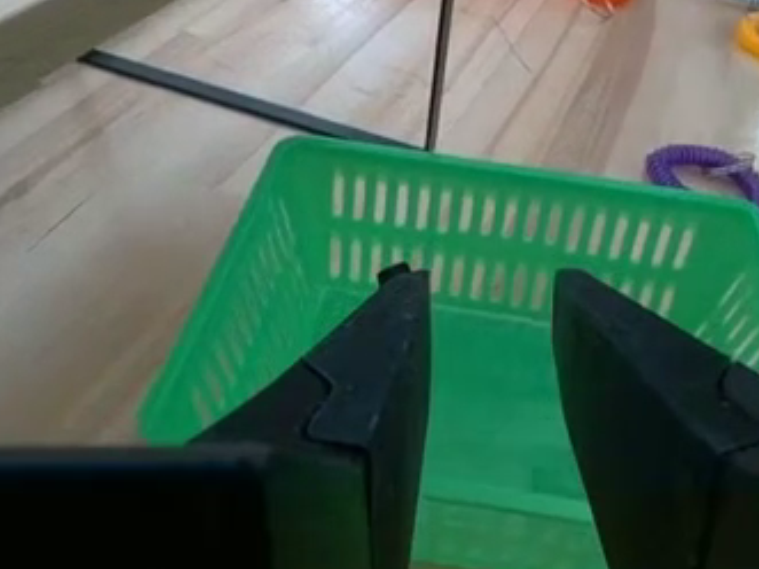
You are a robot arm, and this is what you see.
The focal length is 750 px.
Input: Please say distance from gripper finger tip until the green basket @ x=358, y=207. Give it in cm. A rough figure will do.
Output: 14
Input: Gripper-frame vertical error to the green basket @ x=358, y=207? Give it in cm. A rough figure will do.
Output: down 4
